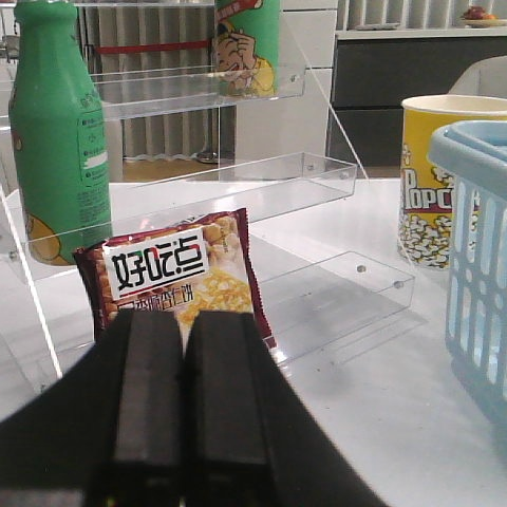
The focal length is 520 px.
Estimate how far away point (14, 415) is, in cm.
7.3
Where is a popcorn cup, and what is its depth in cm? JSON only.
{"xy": [426, 216], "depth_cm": 57.8}
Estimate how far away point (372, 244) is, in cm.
66.3
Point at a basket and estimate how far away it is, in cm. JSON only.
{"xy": [480, 152], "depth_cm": 32.0}
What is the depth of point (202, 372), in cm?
8.9
